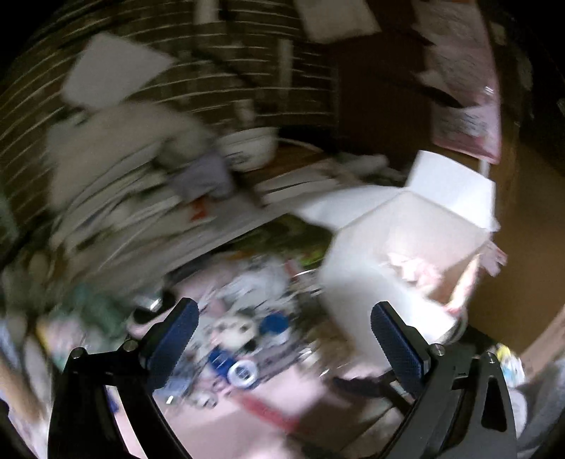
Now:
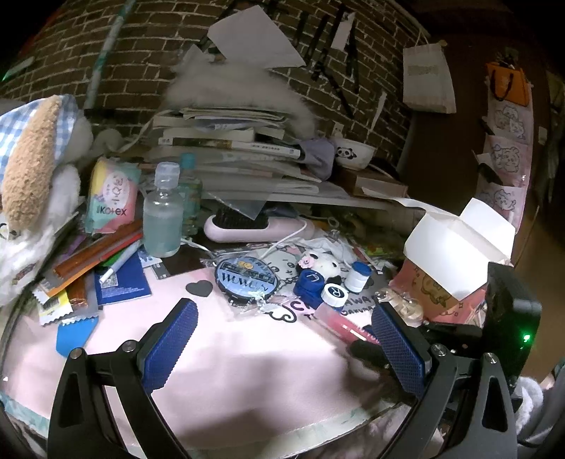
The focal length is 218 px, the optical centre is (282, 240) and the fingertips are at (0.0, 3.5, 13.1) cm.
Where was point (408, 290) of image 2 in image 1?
[340, 325]
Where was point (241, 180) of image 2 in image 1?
[137, 266]
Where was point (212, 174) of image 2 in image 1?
[113, 271]
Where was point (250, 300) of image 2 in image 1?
[175, 400]
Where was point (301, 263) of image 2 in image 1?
[210, 340]
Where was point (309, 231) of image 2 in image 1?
[226, 274]
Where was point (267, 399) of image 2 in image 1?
out of view
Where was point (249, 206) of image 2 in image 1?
[149, 294]
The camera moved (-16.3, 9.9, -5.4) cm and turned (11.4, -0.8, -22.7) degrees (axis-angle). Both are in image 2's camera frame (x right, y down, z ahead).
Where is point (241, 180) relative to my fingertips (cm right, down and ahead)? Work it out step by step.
Match in image 1: (137, 266)
Lens distortion: too large to triangulate
Depth by eye ~ 32.6 cm
Right of the camera ~ -6.3 cm
Down from the camera ~ -9.3 cm
Offset = (right, down, depth) - fingertips = (-6.3, -9.3, 32.6) - (0.0, 3.5, 13.1) = (-6.3, -12.8, 19.5) cm
Would the fingertips close on that exact spot? no
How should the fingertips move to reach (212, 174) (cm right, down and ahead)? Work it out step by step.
Match in image 1: (113, 271)
Lens distortion: too large to triangulate
Depth by eye ~ 31.3 cm
Right of the camera ~ -10.8 cm
Down from the camera ~ -10.3 cm
Offset = (right, down, depth) - fingertips = (-10.8, -10.3, 31.3) - (0.0, 3.5, 13.1) = (-10.8, -13.8, 18.2) cm
Would the fingertips close on that exact spot? no
